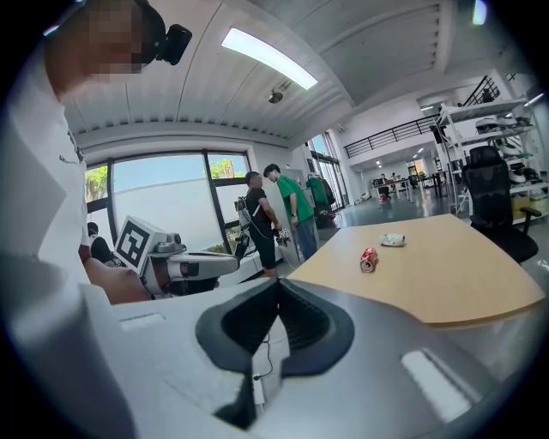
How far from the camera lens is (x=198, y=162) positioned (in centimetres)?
200.3

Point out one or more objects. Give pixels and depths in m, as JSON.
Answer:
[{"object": "can", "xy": [369, 259], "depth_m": 0.461}, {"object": "wrapper", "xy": [394, 240], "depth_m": 0.533}]

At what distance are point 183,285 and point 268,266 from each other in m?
1.483

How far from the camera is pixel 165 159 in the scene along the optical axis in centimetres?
164.8

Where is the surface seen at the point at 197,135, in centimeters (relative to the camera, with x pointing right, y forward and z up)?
(-133.3, 170.3, 132.5)

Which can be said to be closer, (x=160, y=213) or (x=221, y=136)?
(x=160, y=213)

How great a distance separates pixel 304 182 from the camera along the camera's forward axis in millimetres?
2684

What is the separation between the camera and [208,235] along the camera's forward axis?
2004 millimetres

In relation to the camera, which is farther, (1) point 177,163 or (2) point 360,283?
(1) point 177,163

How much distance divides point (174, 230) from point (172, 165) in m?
1.093

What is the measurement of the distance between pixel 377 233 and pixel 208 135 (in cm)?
259.2

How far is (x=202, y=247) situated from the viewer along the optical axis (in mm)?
1927

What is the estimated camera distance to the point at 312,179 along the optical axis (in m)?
3.197

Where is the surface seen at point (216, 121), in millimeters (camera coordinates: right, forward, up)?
(-1053, 1752, 1604)

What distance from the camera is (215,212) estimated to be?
6.870ft

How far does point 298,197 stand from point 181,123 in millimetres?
2128

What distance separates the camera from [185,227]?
1.808m

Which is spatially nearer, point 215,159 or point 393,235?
point 393,235
